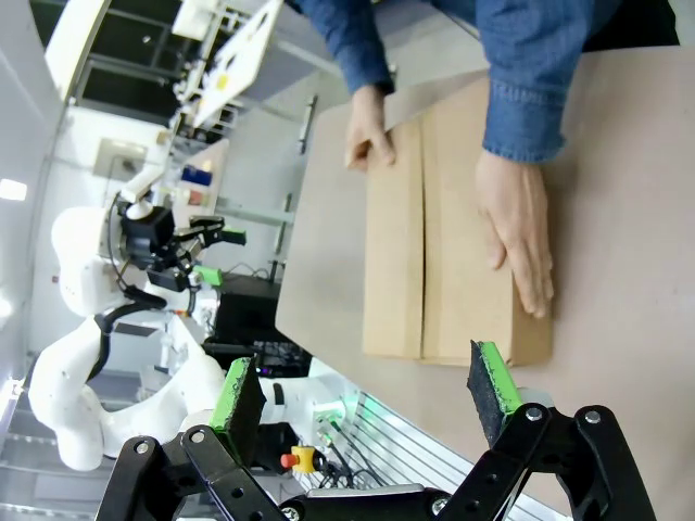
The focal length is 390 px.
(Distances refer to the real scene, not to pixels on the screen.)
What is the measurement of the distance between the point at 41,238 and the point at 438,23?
5.22m

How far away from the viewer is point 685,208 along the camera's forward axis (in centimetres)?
31.5

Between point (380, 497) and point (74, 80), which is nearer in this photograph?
point (380, 497)

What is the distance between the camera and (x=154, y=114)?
478.3 cm

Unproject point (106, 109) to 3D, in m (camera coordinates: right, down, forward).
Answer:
(-3.302, -2.230, 4.386)

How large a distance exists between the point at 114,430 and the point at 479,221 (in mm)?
829

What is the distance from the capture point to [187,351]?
79.98 inches

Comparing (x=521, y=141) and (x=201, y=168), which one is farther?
(x=201, y=168)

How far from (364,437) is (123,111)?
5451 millimetres

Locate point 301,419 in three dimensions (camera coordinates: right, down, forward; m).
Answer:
(-0.116, 0.365, 0.929)

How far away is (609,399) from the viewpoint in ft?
1.20

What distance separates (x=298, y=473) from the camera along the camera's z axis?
107.6 centimetres

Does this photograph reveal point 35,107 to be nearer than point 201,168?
No

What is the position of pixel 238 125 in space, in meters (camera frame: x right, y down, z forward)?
(-1.325, -1.767, 4.424)

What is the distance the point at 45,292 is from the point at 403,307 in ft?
18.58

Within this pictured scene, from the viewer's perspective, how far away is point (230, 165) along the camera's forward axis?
170.32 inches

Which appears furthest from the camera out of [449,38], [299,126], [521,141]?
[299,126]

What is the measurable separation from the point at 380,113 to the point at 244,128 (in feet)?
13.26

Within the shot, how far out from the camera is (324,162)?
0.96 meters

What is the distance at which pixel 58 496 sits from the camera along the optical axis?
2480 millimetres

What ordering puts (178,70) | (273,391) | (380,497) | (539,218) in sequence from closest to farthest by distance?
(380,497)
(539,218)
(273,391)
(178,70)

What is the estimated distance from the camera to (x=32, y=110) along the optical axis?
3.22 meters

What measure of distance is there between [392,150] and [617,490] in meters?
0.56
